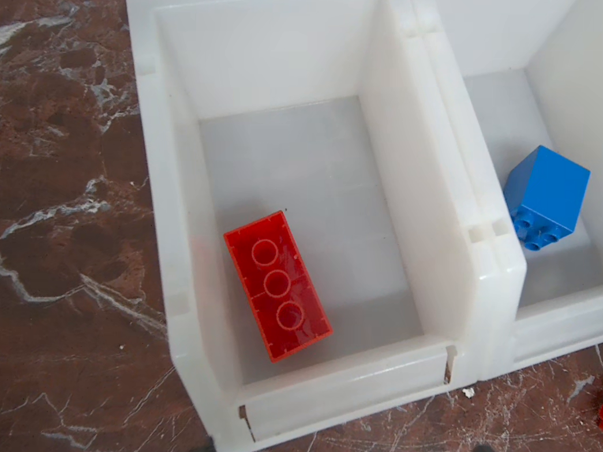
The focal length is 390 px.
Which way would a fan aimed from the long red lego seen at 292,321 at the blue brick seen at 546,184 push the air, left or right as seen by the camera? Right.
If the image were rotated by 180 degrees, would the long red lego seen at 292,321 lie to the right or left of the blue brick seen at 546,184? Right.
